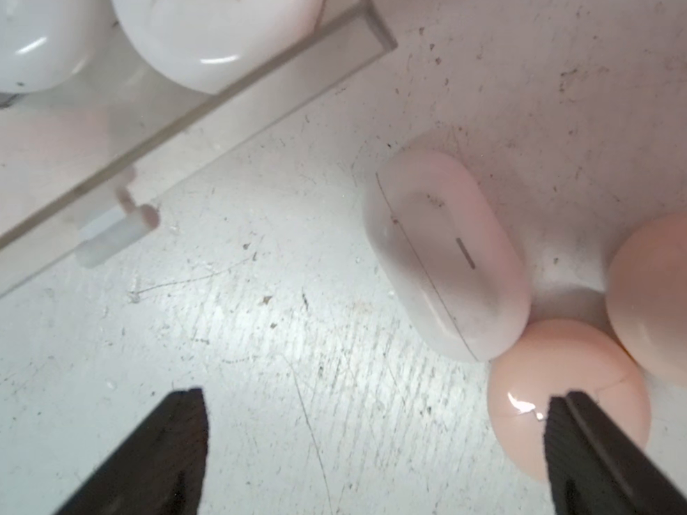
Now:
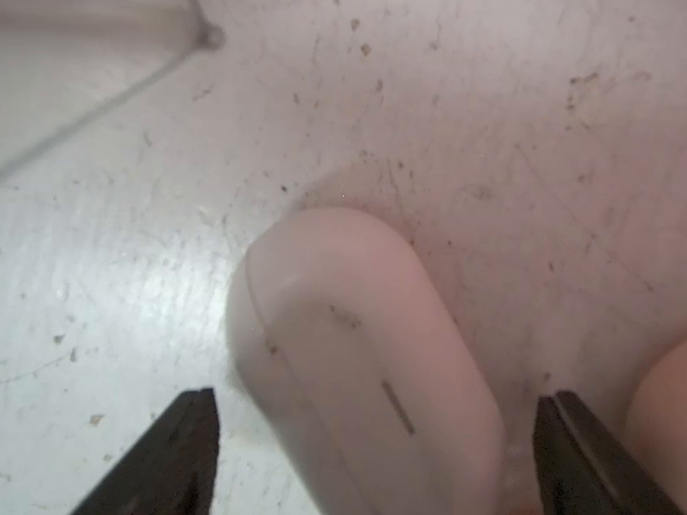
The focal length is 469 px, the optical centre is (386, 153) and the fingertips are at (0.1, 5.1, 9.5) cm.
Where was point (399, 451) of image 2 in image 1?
[466, 278]
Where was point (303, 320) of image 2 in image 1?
[412, 203]
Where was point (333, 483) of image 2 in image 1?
[428, 300]
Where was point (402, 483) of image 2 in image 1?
[468, 299]
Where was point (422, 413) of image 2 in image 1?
[479, 257]
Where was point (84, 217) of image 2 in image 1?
[266, 168]
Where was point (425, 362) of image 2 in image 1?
[480, 230]
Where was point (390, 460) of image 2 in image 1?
[461, 284]
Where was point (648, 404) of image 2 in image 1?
[617, 267]
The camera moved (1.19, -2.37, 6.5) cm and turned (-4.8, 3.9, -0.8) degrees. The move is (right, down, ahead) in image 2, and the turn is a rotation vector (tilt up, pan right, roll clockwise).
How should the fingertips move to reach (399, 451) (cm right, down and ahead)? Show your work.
Same point in image 1: (466, 278)
Lens distortion: small
With the camera's turn undone = (466, 278) rotated by (4.8, -3.9, 0.8) degrees = (431, 237)
Parallax in y = 237 − 451 = -214 px
Pixels from centre = 237 − 153 = 84 px
Depth = (focal length × move down − pixels from centre × move ahead) / parallax = (469 × (-2.37) − 84 × 6.5) / (-214) = (-1111.53 − 546) / (-214) = -1657.53 / (-214) = 7.7 cm
Right of the camera ≈ 0.2 cm
Down from the camera ≈ 4.6 cm
From the fingertips = (right, down, depth) − fingertips = (0.2, 4.6, 7.7) − (0.1, 5.1, 9.5) = (0.1, -0.5, -1.8) cm
If I closed now, would that point be between the fingertips? maybe
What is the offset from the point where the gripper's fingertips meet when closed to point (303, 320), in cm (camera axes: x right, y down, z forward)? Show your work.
Same point in image 1: (412, 203)
Lens distortion: small
With the camera's turn undone = (412, 203) rotated by (4.8, -3.9, 0.8) degrees = (380, 164)
Parallax in y = 164 − 320 = -156 px
Pixels from centre = 164 − 153 = 11 px
Depth = (focal length × move down − pixels from centre × move ahead) / parallax = (469 × (-2.37) − 11 × 6.5) / (-156) = (-1111.53 − 71.5) / (-156) = -1183.03 / (-156) = 7.6 cm
Right of the camera ≈ -1.3 cm
Down from the camera ≈ 2.5 cm
From the fingertips = (right, down, depth) − fingertips = (-1.3, 2.5, 7.6) − (0.1, 5.1, 9.5) = (-1.4, -2.6, -1.9) cm
If I closed now, would that point be between the fingertips? no
